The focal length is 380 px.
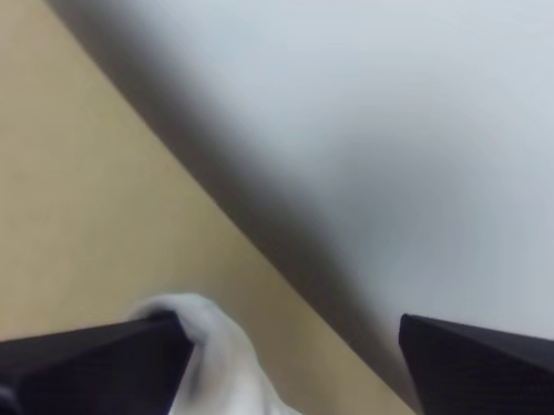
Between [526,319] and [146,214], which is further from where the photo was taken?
[526,319]

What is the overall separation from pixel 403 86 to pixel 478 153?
4.26 inches

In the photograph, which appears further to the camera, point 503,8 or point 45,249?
point 503,8

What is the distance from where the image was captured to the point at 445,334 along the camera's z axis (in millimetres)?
80

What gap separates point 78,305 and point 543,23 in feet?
1.349

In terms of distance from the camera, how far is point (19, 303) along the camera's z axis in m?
0.141

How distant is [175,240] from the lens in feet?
0.741

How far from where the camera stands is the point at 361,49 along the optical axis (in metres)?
0.333

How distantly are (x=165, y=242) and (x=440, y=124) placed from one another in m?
0.288

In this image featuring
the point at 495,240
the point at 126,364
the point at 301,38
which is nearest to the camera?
the point at 126,364

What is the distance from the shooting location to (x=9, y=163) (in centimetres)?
15.3

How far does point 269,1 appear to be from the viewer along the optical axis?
0.328m

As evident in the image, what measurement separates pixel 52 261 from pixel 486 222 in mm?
440

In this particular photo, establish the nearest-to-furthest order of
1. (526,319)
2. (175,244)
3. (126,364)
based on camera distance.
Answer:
(126,364)
(175,244)
(526,319)

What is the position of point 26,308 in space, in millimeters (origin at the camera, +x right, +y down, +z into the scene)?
(-115, 44, 143)

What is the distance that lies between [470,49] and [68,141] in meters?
0.328

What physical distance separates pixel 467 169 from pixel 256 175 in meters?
0.250

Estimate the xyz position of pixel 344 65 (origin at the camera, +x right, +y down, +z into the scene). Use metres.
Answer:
(0.064, -0.139, 0.350)

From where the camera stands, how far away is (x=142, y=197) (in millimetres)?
215

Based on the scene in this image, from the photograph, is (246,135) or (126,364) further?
(246,135)

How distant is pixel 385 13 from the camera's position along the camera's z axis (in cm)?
30.4

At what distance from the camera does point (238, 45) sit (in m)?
0.367

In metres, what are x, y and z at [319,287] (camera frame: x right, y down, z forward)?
(0.066, 0.124, 0.584)
